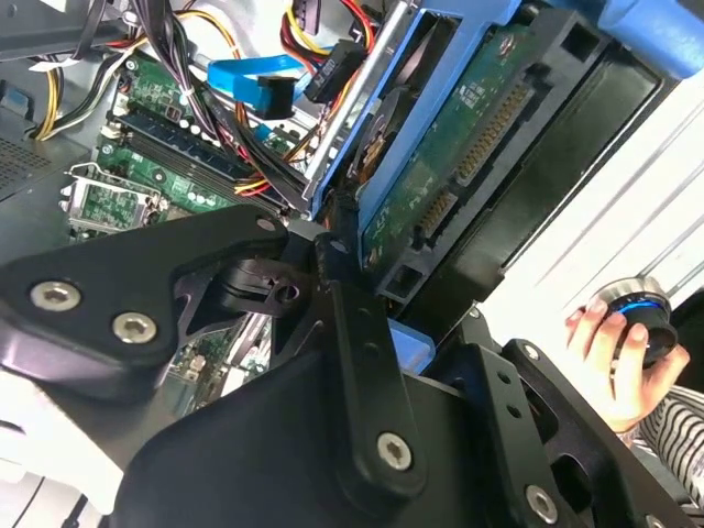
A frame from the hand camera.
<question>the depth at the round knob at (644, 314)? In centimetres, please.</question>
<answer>38.8 centimetres.</answer>
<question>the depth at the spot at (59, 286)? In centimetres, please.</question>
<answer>6.5 centimetres.</answer>
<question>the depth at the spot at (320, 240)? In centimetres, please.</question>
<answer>11.5 centimetres.</answer>
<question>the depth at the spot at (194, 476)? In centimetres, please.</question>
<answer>5.4 centimetres.</answer>
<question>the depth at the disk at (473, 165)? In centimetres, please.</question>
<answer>9.6 centimetres.</answer>
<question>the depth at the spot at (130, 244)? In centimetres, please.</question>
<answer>8.0 centimetres.</answer>
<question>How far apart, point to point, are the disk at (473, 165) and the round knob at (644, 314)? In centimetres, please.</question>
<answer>38.2 centimetres.</answer>
